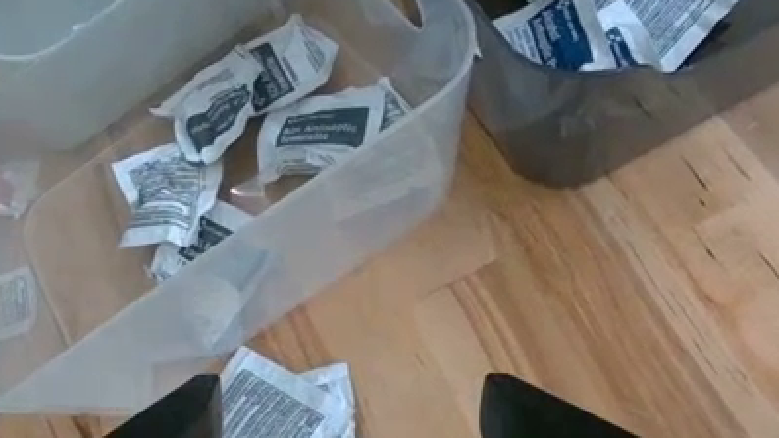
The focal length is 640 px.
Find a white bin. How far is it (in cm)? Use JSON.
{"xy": [116, 336], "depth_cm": 18.6}
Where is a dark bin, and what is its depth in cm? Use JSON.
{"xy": [573, 122], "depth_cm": 19.5}
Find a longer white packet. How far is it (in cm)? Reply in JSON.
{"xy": [167, 187], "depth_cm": 26.6}
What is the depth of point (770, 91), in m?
0.229
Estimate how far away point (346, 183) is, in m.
0.186
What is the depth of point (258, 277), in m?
0.212
